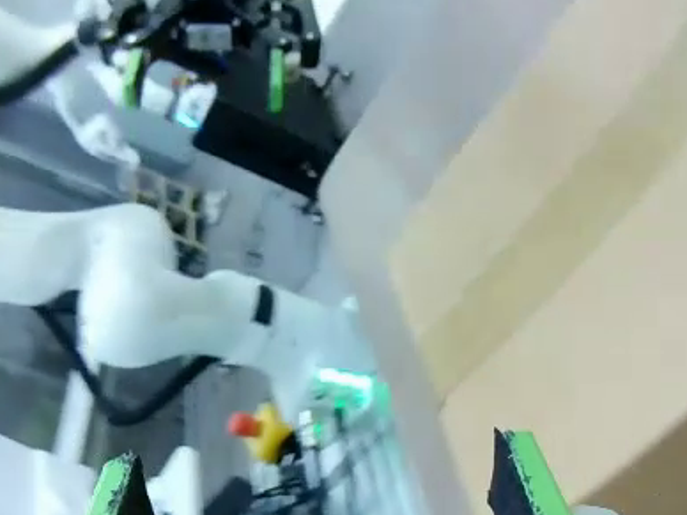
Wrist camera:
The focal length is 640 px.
Give the depth of the point at (379, 459) relative to the camera. In centimetres, please. Roughly is fine. Just the number.

75

How far into the scene is the point at (239, 87), counting from the camera (centimetres)? Roughly is fine. Just the number.

247

Locate any box and estimate the distance from the camera (centimetres).

(647, 227), 26cm

